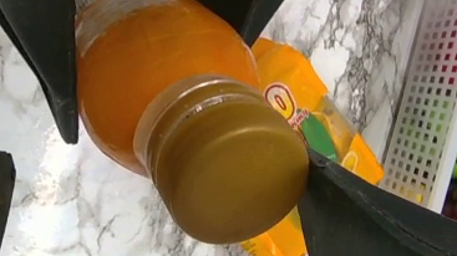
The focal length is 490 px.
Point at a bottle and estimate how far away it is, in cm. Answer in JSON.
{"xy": [173, 106], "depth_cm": 13.3}
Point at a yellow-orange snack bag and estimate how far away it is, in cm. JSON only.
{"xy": [295, 91], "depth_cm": 37.1}
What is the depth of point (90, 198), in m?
0.407
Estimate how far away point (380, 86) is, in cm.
48.6
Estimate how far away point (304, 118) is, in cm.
37.3
